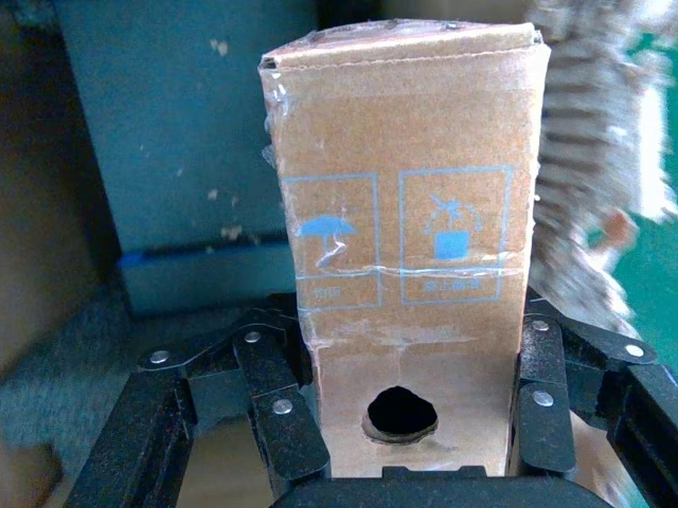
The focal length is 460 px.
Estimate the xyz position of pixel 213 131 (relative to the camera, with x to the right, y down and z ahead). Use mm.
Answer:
(-89, -88, 340)

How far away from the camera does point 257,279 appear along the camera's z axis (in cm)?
36.2

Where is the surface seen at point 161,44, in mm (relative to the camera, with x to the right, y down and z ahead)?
(-118, -140, 319)

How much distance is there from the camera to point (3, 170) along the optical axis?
1.073 ft

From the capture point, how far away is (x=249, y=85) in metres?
0.33

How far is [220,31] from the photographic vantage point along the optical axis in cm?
31.8

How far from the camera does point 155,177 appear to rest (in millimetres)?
350

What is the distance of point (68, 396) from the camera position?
1.011 ft

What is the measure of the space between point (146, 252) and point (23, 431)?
0.457ft

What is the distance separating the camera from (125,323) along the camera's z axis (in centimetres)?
36.8

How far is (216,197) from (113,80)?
0.10m

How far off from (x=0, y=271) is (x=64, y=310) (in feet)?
0.22

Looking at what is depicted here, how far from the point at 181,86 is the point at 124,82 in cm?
3.7

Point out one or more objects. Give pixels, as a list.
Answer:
- box (408,275)

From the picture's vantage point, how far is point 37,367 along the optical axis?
32.0 cm
